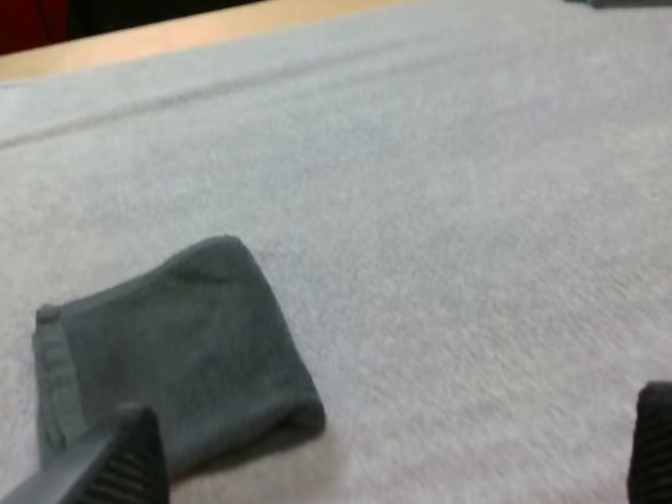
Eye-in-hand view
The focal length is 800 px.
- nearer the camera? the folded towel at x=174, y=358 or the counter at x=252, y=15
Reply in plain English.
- Between the folded towel at x=174, y=358 and the counter at x=252, y=15, the one closer to the camera is the folded towel.
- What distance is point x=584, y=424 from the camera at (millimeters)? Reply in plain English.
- In this image, the depth of point x=584, y=424 is roughly 419 millimetres.
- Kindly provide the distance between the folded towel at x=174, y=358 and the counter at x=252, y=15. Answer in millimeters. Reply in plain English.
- The straight-line distance between the folded towel at x=174, y=358 and the counter at x=252, y=15 is 413 millimetres.
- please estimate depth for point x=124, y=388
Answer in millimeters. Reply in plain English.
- From the look of it, point x=124, y=388 is 453 millimetres from the camera.
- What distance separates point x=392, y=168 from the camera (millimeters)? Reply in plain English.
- The camera is separated from point x=392, y=168 by 583 millimetres.
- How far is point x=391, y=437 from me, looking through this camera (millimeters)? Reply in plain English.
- Point x=391, y=437 lies at roughly 428 millimetres from the camera.
